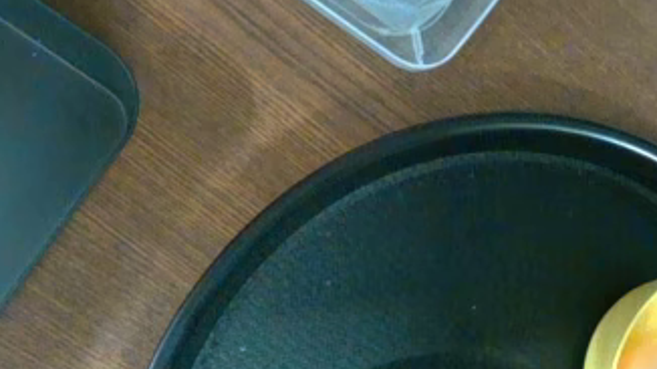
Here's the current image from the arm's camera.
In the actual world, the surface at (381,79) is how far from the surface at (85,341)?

Roughly 174 mm.

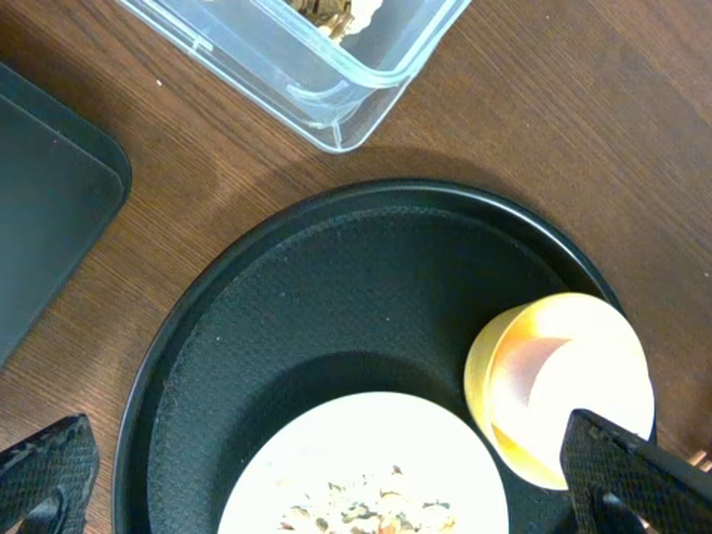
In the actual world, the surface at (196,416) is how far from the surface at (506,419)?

Roughly 177 mm.

